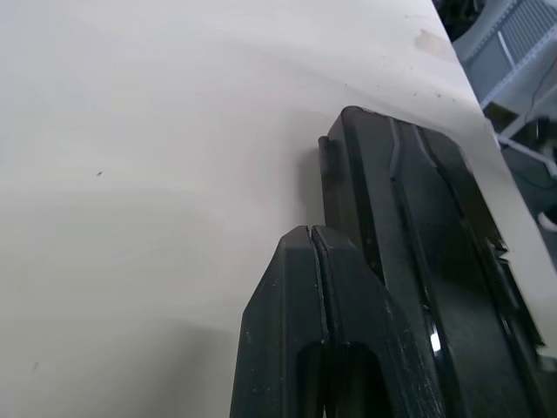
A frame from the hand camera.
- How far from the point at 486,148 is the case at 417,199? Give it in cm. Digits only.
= 16.7
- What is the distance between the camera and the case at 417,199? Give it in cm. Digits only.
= 14.3
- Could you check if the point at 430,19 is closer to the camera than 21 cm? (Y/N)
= N
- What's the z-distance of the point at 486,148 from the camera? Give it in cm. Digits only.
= 26.5
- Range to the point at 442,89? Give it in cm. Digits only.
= 29.8
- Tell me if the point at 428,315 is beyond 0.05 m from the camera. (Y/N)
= Y
